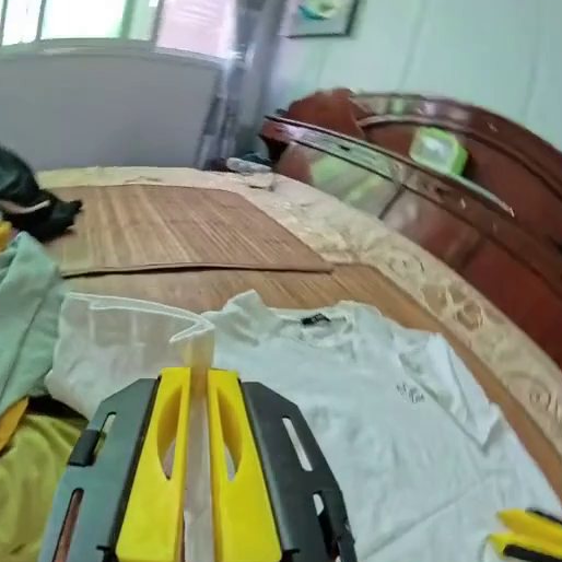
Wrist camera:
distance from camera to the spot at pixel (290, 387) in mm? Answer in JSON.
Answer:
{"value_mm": 440}
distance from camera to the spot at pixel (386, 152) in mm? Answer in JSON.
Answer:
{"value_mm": 1389}
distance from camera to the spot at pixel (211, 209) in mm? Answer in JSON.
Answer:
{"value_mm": 1087}
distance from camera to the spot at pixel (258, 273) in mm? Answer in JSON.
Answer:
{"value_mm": 738}
